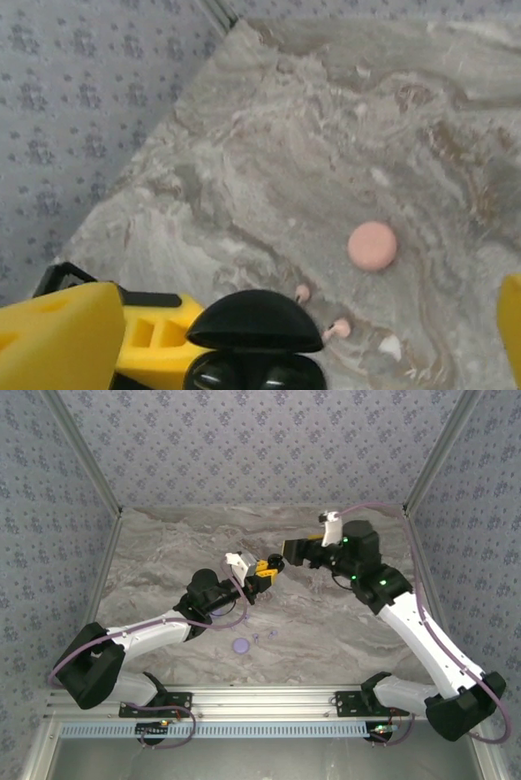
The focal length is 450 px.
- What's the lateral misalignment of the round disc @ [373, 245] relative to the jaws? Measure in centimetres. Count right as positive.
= 6.7
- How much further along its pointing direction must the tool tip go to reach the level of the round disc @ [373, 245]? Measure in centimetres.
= 28.0
